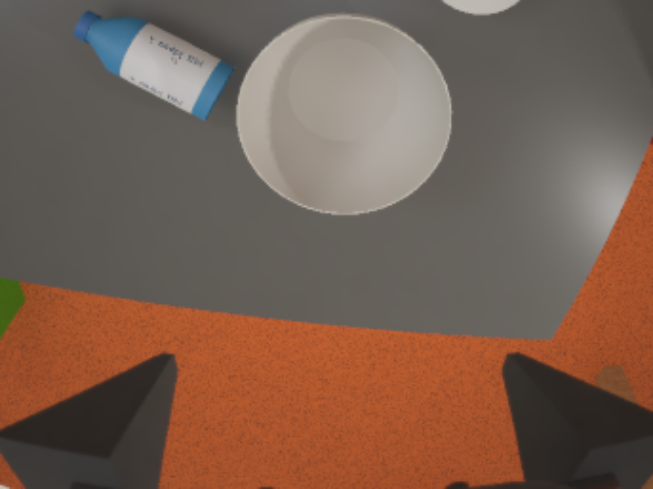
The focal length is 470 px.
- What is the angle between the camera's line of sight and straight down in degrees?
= 37
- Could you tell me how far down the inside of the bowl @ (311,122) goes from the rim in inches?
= 3.3
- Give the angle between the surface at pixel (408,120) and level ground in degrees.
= 52
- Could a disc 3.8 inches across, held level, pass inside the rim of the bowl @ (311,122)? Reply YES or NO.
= YES
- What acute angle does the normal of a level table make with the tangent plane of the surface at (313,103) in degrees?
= 90
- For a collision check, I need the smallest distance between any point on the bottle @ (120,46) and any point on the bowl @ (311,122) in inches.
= 0.9
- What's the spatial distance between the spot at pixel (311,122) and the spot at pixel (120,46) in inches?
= 7.9
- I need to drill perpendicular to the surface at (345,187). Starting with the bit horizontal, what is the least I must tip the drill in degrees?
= 16
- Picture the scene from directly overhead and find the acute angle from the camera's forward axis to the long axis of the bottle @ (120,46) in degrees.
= 60
